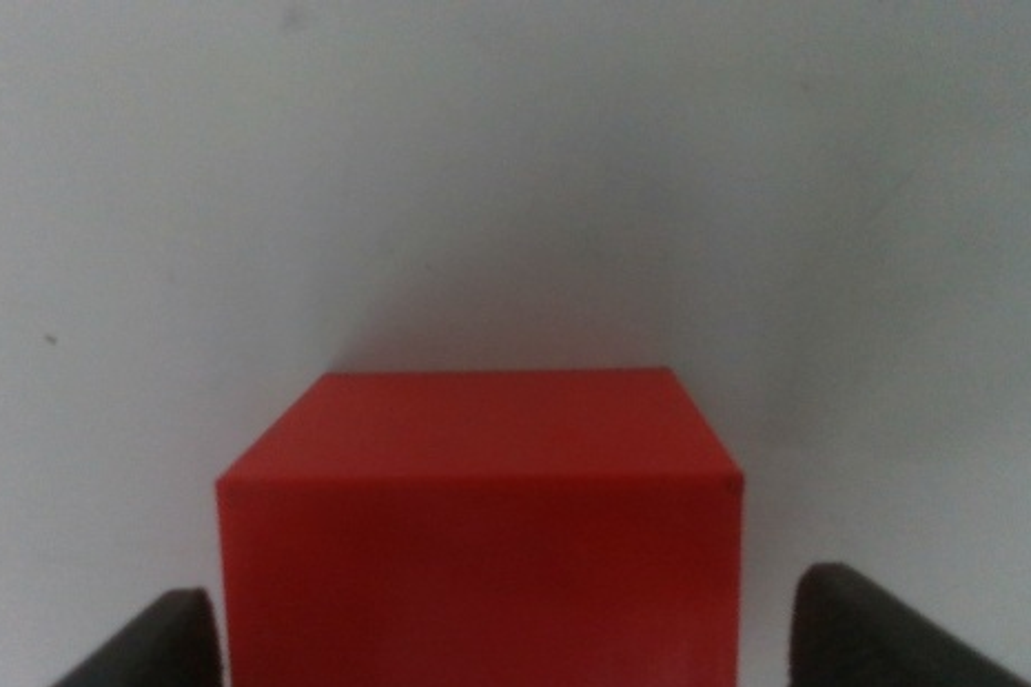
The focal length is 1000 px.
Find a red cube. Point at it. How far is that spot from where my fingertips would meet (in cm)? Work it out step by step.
Where the fingertips would meet: pixel (523, 645), depth ~ 11.9 cm
Red cube: pixel (484, 519), depth ~ 9.4 cm
Ahead = object depth - fingertip depth = 9.4 - 11.9 = -2.5 cm
Right of the fingertips ~ -0.4 cm
Down from the fingertips ~ -1.8 cm
Straight-line distance = sqrt(ahead**2 + right**2 + down**2) = sqrt((-2.5)**2 + (-0.4)**2 + (-1.8)**2) = 3.1 cm
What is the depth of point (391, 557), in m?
0.095
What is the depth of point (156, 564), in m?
0.157
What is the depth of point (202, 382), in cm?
15.1
